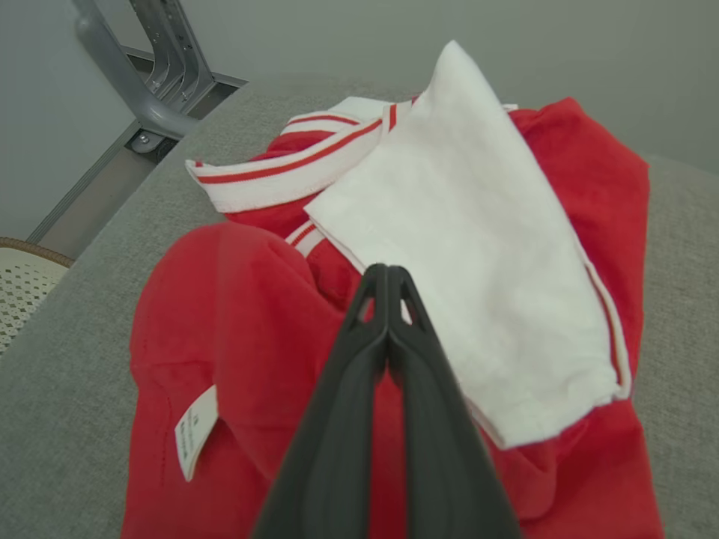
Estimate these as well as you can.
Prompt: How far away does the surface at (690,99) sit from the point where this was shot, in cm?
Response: Roughly 38.0 centimetres.

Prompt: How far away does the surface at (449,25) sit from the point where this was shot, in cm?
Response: Roughly 38.8 centimetres.

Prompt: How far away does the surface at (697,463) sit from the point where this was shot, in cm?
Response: Roughly 12.7 centimetres.

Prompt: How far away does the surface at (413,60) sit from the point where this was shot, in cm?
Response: Roughly 45.2 centimetres.

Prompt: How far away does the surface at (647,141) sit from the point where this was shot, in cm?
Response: Roughly 44.2 centimetres.

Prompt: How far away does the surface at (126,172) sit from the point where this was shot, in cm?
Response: Roughly 62.3 centimetres.

